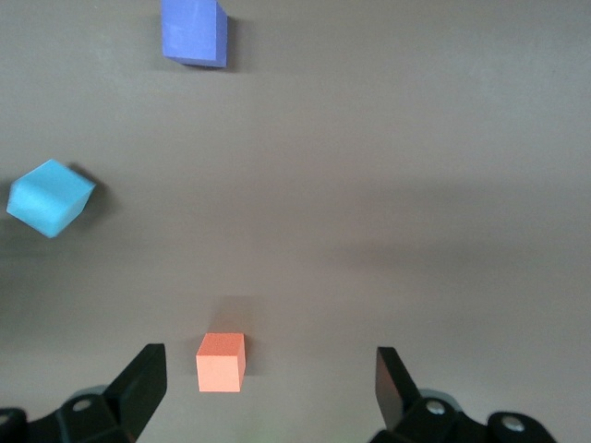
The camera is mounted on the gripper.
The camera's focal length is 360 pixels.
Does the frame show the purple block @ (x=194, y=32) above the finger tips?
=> Yes.
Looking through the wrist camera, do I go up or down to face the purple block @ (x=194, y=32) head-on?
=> Per the wrist feed, pointing the jaws at the purple block @ (x=194, y=32) needs a move up.
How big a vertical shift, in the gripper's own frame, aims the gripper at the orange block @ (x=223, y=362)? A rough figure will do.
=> In the wrist view, the vertical jog that puts the tool tip in line with the orange block @ (x=223, y=362) is 18cm down.
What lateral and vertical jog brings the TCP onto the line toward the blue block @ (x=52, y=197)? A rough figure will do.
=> The lateral and vertical move bringing the gripper in line with the blue block @ (x=52, y=197) is 28cm to the left and 6cm up.
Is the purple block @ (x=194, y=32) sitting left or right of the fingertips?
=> For alignment with the purple block @ (x=194, y=32), the direction of travel is left.
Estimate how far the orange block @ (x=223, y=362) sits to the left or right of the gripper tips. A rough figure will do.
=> To be in line with the orange block @ (x=223, y=362), the fingertips should slide 9cm to the left.
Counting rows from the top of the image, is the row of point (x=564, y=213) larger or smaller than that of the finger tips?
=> The row number is smaller for point (x=564, y=213).
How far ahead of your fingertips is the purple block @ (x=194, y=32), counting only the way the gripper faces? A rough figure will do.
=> The gripper's remaining advance to be level with the purple block @ (x=194, y=32) is 25cm.
